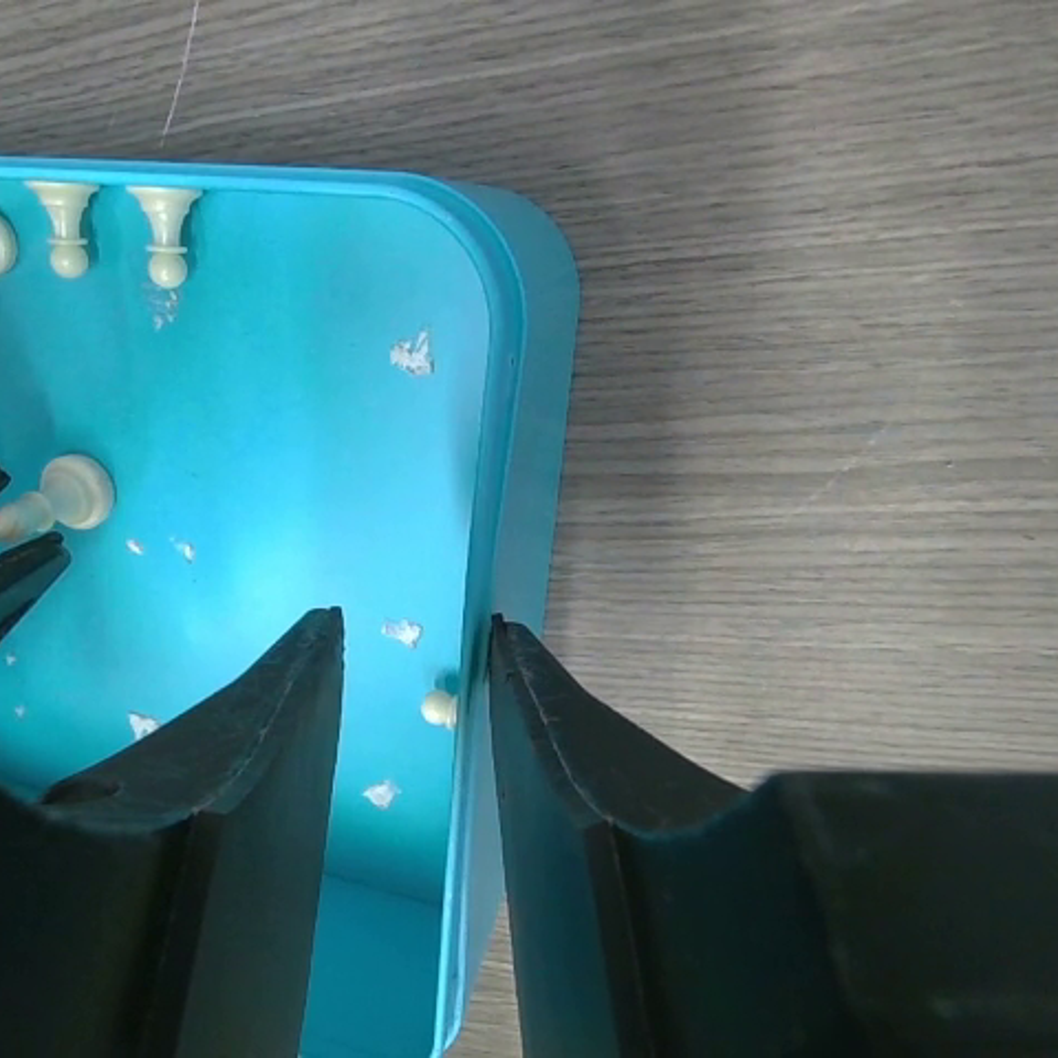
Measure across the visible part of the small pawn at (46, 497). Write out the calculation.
Physical size ≈ 2.7 cm
Endpoints: (4, 505), (113, 485)
Size in the image = √((113 − 4)² + (505 − 485)²) = 111 px
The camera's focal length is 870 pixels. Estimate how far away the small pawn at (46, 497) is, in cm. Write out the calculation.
Depth = focal length × physical size ÷ size in the image = 870 × 2.7 ÷ 111 = 21.2 cm
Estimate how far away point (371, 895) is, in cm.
23.8
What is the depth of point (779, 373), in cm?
16.8
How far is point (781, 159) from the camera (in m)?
0.16
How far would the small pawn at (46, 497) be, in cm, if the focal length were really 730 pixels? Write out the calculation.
Depth = focal length × physical size ÷ size in the image = 730 × 2.7 ÷ 111 = 17.8 cm
